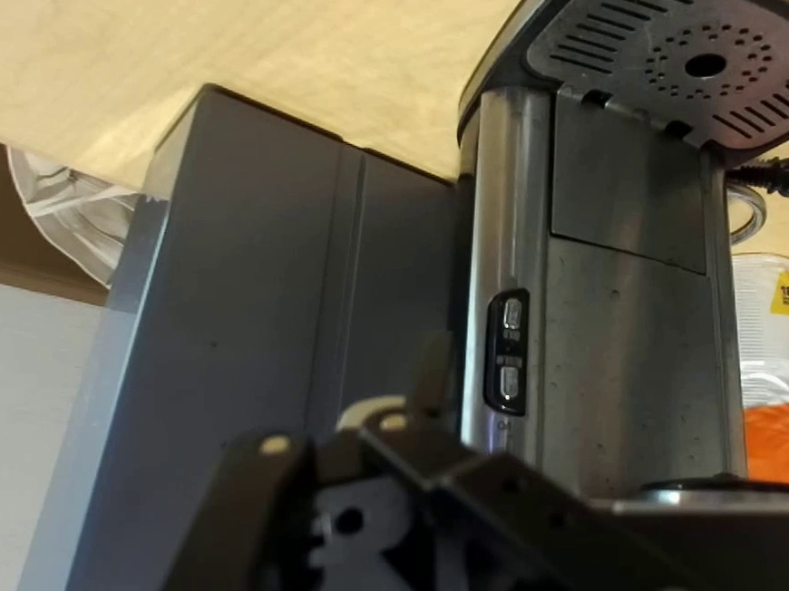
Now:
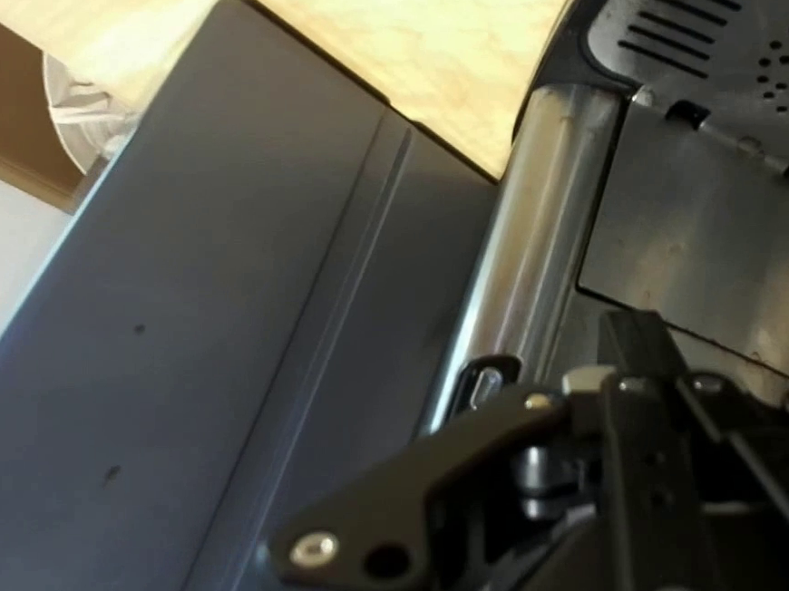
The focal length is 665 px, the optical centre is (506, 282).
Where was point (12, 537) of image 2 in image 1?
[172, 500]
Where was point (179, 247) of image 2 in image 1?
[223, 283]
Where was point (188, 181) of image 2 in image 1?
[216, 235]
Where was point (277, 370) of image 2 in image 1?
[313, 355]
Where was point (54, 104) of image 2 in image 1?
[28, 201]
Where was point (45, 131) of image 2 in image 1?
[20, 227]
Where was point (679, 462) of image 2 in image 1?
on the gripper
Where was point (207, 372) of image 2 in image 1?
[266, 367]
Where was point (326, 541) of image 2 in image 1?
on the gripper
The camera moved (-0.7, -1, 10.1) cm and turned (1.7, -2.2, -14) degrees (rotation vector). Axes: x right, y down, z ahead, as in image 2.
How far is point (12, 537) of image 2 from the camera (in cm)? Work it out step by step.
Match in image 1: (172, 500)
Lens distortion: small
Corrected for the turn = (172, 500) rotated by (-1.7, 2.2, 14) degrees = (156, 434)
Parallax in x = 156 − 12 = 144 px
Pixels from centre = 156 − 506 = -350 px
Depth = (focal length × move right − pixels from centre × move ahead) / parallax = (665 × (-0.7) − (-350) × 10.1) / 144 = (-465.5 − (-3535)) / 144 = 3069.5 / 144 = 21.3 cm
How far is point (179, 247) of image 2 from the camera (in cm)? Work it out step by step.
Match in image 1: (223, 283)
Lens distortion: small
Corrected for the turn = (223, 283) rotated by (-1.7, 2.2, 14) degrees = (258, 238)
Parallax in x = 258 − 179 = 79 px
Pixels from centre = 258 − 506 = -248 px
Depth = (focal length × move right − pixels from centre × move ahead) / parallax = (665 × (-0.7) − (-248) × 10.1) / 79 = (-465.5 − (-2504.8)) / 79 = 2039.3 / 79 = 25.8 cm
